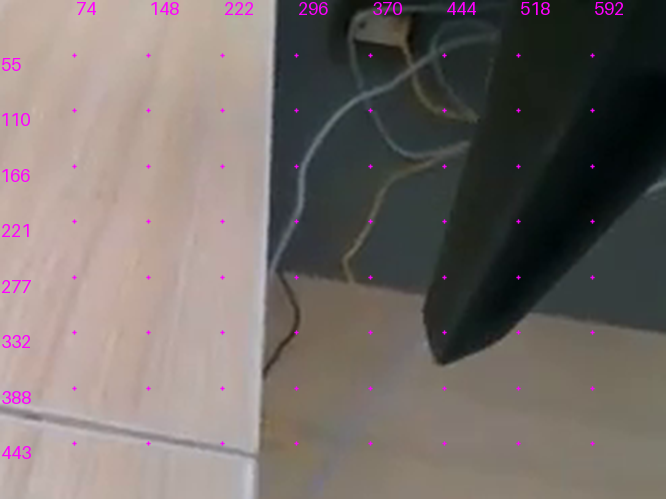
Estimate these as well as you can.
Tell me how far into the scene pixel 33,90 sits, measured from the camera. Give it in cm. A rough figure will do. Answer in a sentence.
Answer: It's 63 cm away.
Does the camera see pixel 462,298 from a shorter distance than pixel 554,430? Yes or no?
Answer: yes
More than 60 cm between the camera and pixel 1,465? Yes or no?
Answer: no
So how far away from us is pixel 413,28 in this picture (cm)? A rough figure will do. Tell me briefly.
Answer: Depth: 110 cm.
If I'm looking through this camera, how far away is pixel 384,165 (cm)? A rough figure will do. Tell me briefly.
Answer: Maybe 117 cm.
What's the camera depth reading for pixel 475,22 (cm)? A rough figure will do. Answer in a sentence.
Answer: That's 111 cm.
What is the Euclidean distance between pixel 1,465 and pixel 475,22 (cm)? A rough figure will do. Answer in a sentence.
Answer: They're about 90 cm apart.
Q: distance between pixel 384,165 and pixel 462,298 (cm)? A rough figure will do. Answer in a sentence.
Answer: That's roughly 107 cm.
